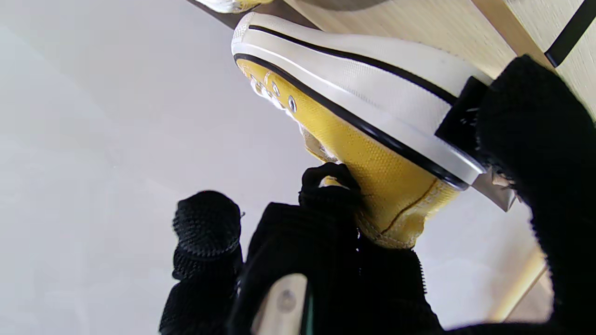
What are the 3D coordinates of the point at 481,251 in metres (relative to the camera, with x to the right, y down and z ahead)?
(0.386, 0.189, 0.552)

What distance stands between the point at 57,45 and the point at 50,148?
99 mm

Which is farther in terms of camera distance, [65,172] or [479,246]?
[479,246]

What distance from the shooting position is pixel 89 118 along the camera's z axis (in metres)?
0.25

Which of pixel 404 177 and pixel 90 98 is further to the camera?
pixel 90 98

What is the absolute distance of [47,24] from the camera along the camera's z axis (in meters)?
0.22

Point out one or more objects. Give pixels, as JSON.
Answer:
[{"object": "yellow shoe", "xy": [373, 140]}]

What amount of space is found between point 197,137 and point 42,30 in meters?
0.16

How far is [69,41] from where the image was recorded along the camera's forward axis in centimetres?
22.9

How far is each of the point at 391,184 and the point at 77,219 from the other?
342 millimetres

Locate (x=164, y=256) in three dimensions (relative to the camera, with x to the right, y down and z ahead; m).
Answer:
(-0.176, 0.115, 0.318)

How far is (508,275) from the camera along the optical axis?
24.78 inches

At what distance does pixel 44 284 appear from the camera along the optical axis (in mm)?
283

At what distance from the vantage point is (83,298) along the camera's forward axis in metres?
0.30

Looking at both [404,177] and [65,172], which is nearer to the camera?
[404,177]

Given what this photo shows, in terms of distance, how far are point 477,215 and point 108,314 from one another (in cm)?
63.2

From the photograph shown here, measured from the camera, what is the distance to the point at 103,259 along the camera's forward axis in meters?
0.29

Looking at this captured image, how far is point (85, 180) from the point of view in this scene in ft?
0.88
